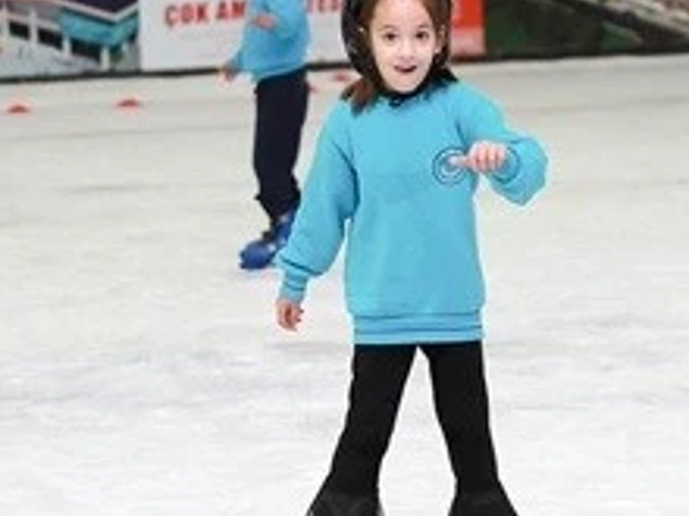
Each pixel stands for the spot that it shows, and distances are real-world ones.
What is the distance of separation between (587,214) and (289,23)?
2122 millimetres

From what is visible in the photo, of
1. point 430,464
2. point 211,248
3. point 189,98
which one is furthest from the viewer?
point 189,98

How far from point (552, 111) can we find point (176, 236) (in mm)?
6302

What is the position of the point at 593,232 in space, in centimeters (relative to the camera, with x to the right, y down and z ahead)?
(102, -10, 1213)

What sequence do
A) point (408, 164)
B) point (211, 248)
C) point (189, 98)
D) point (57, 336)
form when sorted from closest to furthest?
point (408, 164) < point (57, 336) < point (211, 248) < point (189, 98)

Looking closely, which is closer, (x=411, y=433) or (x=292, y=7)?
(x=411, y=433)

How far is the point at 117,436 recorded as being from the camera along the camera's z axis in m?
7.93

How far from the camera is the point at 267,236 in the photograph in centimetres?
1134

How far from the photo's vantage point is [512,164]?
5559mm

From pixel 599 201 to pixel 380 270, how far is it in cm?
761

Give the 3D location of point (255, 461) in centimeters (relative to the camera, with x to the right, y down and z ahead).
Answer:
(-22, 51, 752)

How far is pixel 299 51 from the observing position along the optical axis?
11.4m

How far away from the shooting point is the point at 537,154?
5627 mm

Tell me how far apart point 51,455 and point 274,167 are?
3.89 m

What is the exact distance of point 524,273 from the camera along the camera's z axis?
10963 millimetres

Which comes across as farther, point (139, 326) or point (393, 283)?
point (139, 326)

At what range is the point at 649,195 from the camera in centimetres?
1337

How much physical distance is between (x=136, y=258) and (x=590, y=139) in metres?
5.17

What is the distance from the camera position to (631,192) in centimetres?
1356

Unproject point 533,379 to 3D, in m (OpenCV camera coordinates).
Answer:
(0.55, 0.36, 8.65)

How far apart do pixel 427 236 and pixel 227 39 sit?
51.5ft

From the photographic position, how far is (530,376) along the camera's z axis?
28.6ft

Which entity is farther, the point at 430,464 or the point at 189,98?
the point at 189,98
